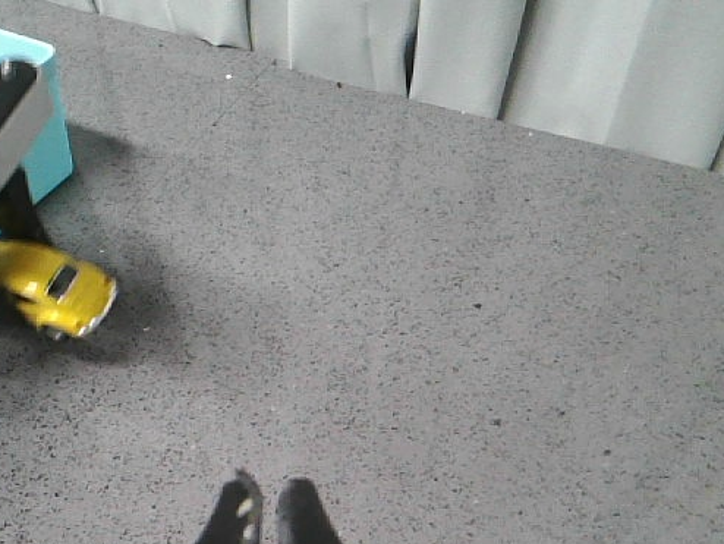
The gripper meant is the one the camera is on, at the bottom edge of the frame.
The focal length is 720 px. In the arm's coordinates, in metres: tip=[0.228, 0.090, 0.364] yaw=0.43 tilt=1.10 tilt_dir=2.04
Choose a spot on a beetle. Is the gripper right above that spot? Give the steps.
Beetle: at (54, 289)
Spot straight below the gripper: below the picture
Error right in the picture ≈ -0.131 m
Error up in the picture ≈ 0.246 m
Picture right, in the arm's axes = (cos(yaw), sin(yaw)) = (cos(0.43), sin(0.43)) = (0.909, 0.417)
Picture up, in the arm's axes = (-sin(yaw), cos(yaw)) = (-0.417, 0.909)
Move = error right × picture right + error up × picture up = -0.131 × (0.909, 0.417) + 0.246 × (-0.417, 0.909) = (-0.222, 0.169) m
Target = tip + move = (0.228, 0.090) + (-0.222, 0.169) = (0.006, 0.259) m
Length of the move = √((-0.222)² + 0.169²) = 0.279 m
Lined up (within 0.02 m)? 0.279 ≥ 0.02, so no
